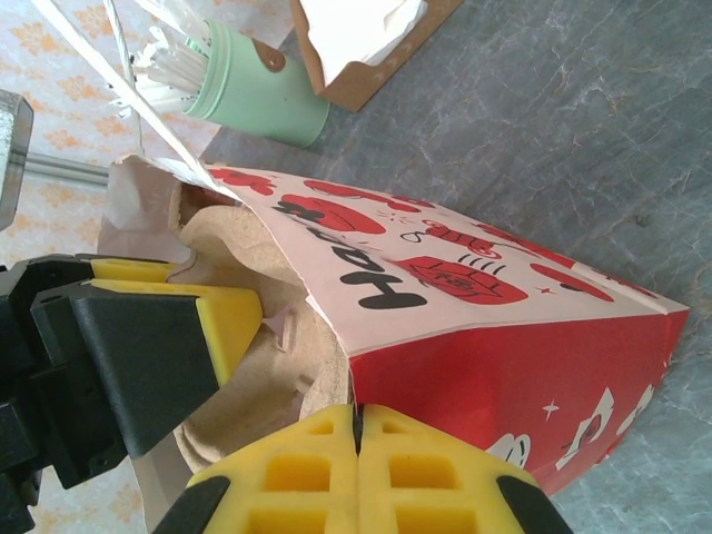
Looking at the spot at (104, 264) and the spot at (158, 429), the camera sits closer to the spot at (158, 429).
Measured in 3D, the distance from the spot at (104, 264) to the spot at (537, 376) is 174 millimeters.
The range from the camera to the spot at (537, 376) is 138 millimeters.
